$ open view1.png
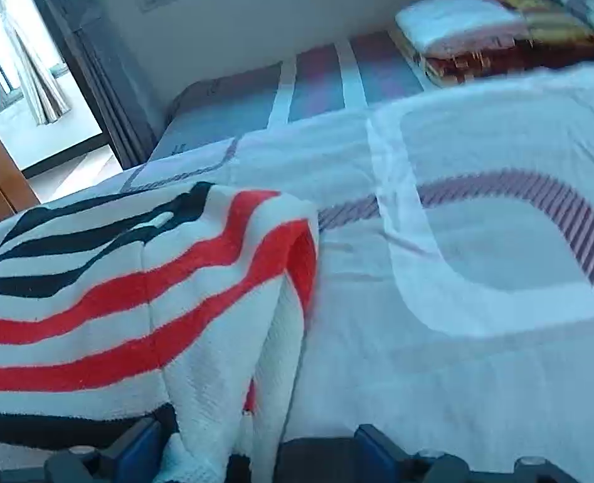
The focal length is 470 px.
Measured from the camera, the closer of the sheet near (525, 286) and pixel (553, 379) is pixel (553, 379).
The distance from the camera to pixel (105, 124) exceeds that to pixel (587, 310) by 1.560 m.
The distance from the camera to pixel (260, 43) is 1.690 m.
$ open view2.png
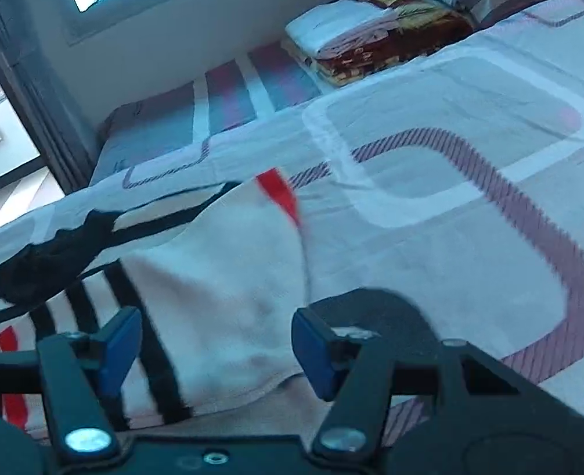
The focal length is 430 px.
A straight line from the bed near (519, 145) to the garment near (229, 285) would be 0.252 m long.
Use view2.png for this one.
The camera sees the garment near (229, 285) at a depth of 0.280 m.
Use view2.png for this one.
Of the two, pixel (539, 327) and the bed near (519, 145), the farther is the bed near (519, 145).
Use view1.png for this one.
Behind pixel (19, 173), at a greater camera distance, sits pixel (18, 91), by 0.976 m.
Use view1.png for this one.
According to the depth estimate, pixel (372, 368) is 0.182 m from the camera.
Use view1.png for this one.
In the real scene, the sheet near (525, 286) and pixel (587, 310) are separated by 0.031 m, point to point.
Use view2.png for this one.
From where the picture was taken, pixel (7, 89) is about 1.469 m away.
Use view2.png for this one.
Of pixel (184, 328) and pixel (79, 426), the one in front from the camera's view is pixel (79, 426).
